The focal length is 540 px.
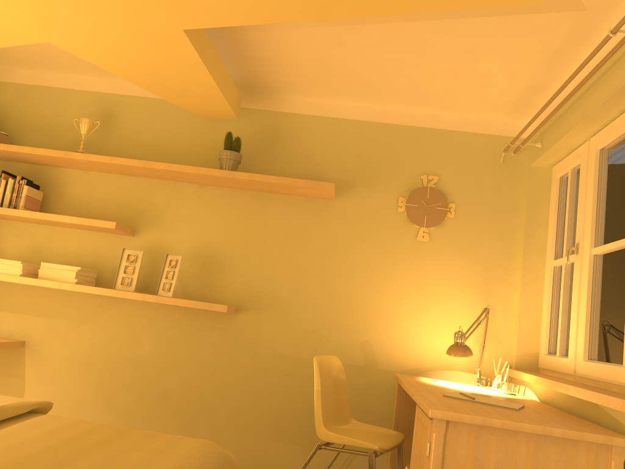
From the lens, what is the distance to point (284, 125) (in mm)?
3616

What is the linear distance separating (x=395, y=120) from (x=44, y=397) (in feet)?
9.39

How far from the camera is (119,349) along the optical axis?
11.3ft

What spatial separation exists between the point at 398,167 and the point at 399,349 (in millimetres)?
1155

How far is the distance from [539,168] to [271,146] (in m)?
1.72

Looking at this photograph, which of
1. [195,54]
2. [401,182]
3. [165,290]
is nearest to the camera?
[195,54]

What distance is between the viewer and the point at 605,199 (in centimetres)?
264

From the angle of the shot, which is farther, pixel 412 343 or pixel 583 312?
pixel 412 343

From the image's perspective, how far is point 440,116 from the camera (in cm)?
356

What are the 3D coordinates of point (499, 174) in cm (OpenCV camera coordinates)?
(120, -38, 347)

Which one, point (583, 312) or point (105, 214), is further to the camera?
point (105, 214)

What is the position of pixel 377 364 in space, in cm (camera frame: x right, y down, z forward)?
(40, 80, 333)

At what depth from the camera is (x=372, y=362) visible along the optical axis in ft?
10.9

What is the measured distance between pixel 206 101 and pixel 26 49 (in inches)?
50.2

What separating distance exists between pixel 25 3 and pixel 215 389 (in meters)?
2.30

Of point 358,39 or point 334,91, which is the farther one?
point 334,91

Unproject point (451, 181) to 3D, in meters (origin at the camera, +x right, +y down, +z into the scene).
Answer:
(0.89, -0.34, 3.48)

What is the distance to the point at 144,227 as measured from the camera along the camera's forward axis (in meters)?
3.56

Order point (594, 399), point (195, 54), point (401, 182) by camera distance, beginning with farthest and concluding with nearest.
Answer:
1. point (401, 182)
2. point (195, 54)
3. point (594, 399)

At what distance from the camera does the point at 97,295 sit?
3504mm

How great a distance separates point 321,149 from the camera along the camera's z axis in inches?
141

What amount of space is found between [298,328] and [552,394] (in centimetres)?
148

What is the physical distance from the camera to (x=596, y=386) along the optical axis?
2479mm
